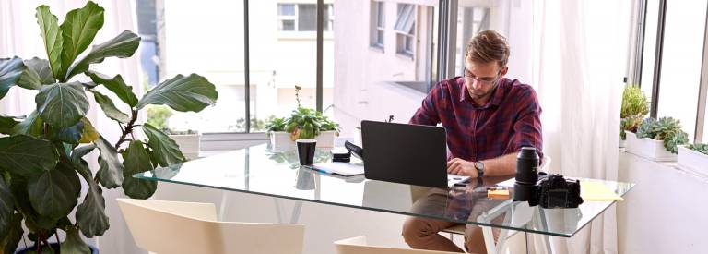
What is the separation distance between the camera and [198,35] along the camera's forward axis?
561 centimetres

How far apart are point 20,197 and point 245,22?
1.71m

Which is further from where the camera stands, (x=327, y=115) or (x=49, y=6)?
(x=327, y=115)

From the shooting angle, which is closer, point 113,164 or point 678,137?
point 113,164

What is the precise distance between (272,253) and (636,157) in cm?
218

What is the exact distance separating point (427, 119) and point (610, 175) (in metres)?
1.16

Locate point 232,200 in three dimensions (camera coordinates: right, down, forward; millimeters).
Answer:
(-600, 365, 4285)

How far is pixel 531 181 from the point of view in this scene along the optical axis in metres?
2.69

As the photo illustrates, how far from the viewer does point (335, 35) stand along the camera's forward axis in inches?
189

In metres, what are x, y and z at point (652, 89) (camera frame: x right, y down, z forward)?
(1.55, -0.20, 4.51)

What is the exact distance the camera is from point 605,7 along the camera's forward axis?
4168 mm

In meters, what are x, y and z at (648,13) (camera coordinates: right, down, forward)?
(1.52, -0.58, 4.46)

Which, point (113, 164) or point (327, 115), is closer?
point (113, 164)

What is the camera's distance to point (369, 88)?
5.18m

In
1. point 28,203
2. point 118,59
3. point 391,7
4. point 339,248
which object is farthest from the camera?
point 391,7

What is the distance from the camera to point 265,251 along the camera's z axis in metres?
2.76

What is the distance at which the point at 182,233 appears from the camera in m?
2.73

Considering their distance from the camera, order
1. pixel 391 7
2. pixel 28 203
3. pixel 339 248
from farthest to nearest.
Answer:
pixel 391 7, pixel 28 203, pixel 339 248

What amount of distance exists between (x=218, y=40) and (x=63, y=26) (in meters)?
2.56

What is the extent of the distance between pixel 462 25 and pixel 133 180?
2235 millimetres

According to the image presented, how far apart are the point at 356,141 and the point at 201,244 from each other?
5.50 ft

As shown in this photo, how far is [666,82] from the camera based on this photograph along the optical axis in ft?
14.6

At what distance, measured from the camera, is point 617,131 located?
4.23 meters
